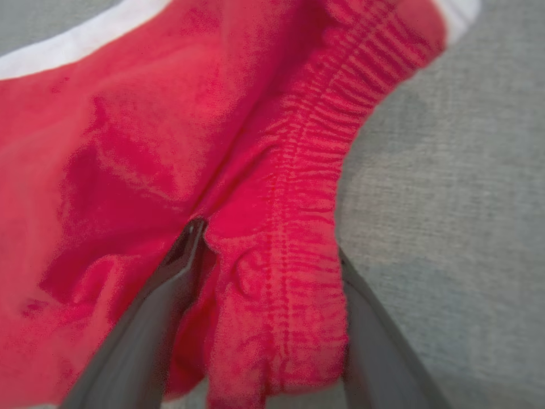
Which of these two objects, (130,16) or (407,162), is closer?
(407,162)

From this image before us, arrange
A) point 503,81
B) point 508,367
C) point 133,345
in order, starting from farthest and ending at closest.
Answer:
point 503,81 → point 508,367 → point 133,345

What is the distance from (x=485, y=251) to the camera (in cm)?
8.6

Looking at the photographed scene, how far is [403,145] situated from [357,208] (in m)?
0.027

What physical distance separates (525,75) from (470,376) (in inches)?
3.82

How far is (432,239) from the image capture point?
89 millimetres

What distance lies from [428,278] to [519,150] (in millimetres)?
50

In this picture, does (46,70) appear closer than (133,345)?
No

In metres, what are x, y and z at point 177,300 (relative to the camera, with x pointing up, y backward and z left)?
(-0.027, -0.076, 0.026)

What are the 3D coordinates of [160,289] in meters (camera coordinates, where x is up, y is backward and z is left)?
(-0.023, -0.072, 0.030)

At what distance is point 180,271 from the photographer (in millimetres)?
78

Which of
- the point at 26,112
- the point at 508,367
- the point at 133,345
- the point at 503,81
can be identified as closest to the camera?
the point at 133,345

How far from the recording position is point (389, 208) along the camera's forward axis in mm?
92

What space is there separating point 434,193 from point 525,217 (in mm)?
25

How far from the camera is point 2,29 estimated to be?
0.154 metres

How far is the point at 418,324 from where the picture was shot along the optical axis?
0.274 feet

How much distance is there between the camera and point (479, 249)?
8.6cm

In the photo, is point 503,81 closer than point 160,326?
No

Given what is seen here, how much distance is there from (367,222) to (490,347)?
0.152 feet

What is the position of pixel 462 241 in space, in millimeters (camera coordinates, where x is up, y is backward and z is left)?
(-11, -87, -56)

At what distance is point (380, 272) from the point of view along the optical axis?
0.088 meters

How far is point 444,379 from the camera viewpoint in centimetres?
8.0

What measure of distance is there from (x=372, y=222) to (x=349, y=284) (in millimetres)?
24
